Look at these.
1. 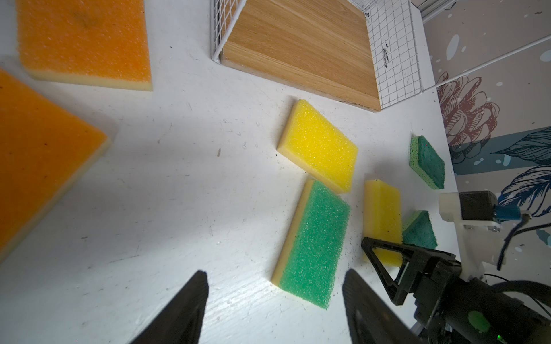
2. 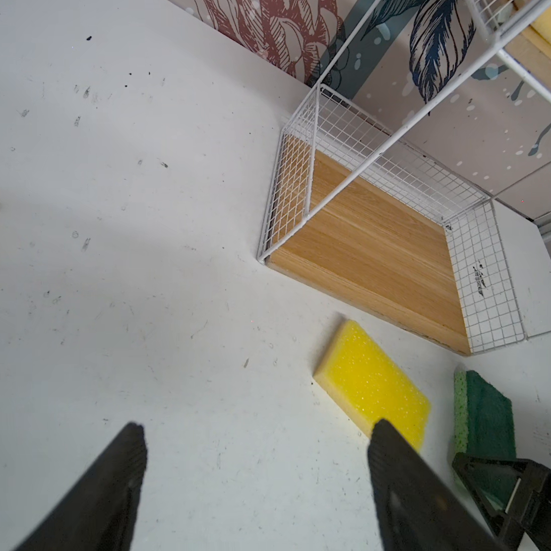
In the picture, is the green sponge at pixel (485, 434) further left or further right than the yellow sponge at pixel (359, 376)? right
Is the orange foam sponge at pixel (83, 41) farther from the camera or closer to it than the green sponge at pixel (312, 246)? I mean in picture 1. closer
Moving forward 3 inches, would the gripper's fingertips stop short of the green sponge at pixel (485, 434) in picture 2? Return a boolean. True
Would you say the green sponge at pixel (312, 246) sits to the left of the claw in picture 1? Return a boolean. False
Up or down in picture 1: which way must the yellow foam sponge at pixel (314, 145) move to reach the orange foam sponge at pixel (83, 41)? up
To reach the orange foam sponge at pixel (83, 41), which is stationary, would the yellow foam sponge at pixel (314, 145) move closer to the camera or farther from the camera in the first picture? closer
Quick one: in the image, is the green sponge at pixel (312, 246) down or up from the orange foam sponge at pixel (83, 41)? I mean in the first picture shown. down
